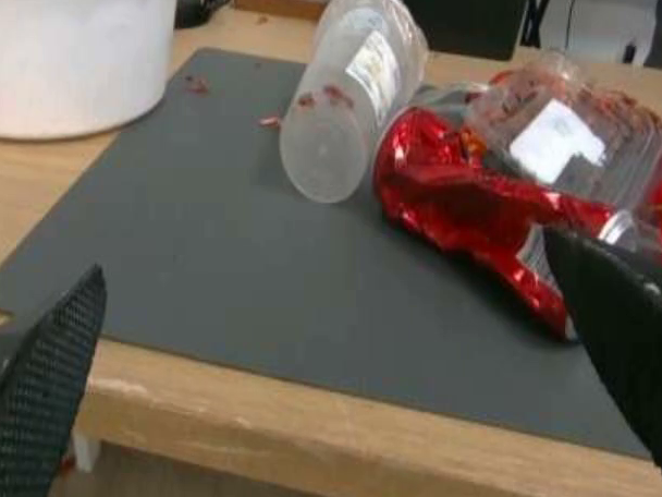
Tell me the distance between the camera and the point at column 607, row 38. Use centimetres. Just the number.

275.8

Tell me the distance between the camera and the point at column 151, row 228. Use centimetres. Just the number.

29.9

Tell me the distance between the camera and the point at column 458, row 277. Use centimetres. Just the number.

30.9

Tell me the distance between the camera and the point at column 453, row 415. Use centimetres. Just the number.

23.1

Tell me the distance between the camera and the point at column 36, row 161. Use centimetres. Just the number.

33.8

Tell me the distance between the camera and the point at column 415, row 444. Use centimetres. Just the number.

21.7

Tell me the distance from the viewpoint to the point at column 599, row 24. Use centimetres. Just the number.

273.0

